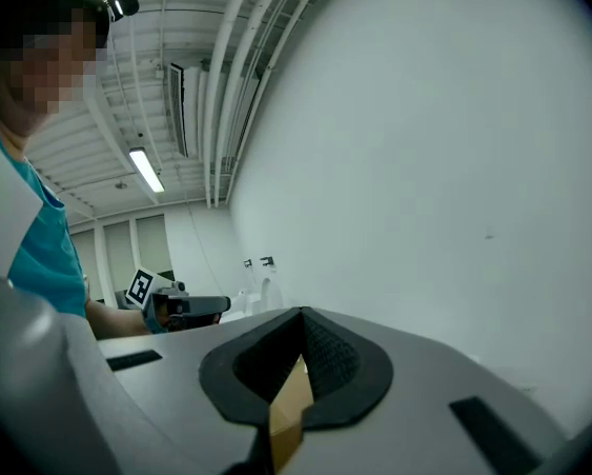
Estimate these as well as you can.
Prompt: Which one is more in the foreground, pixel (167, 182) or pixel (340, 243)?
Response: pixel (340, 243)

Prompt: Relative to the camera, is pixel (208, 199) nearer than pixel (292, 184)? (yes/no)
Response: no

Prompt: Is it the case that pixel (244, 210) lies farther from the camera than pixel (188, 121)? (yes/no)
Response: yes

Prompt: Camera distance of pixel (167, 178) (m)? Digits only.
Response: 2.49

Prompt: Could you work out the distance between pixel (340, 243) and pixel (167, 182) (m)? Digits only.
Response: 3.57

